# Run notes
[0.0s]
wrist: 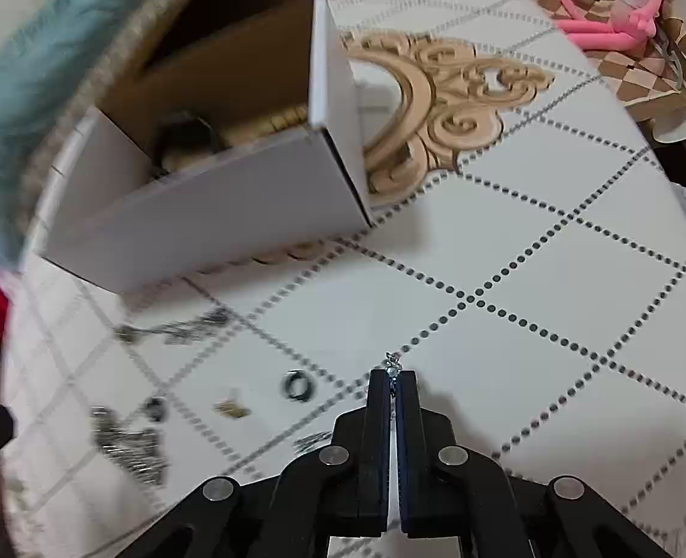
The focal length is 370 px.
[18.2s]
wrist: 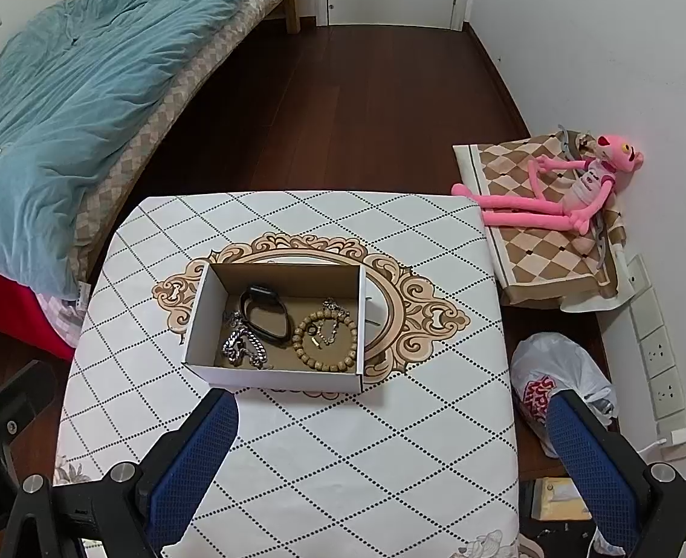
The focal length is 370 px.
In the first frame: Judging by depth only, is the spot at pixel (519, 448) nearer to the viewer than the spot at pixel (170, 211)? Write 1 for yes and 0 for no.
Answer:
1
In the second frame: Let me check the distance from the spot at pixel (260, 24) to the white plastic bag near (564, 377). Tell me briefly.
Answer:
About 2.450 m, straight-line.
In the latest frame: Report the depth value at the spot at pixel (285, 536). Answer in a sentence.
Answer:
It's roughly 0.304 m from the lens.
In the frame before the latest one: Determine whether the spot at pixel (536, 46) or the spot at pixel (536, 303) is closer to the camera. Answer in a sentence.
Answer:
The spot at pixel (536, 303) is closest.
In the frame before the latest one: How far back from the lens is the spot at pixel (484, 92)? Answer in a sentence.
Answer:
I'd estimate 0.188 m.
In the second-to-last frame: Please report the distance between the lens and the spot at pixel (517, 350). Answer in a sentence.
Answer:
The spot at pixel (517, 350) sits about 0.133 m away.
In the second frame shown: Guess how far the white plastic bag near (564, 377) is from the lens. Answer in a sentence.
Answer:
The depth is 0.642 m.
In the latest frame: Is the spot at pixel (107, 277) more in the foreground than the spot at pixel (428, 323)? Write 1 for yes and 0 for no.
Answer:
0
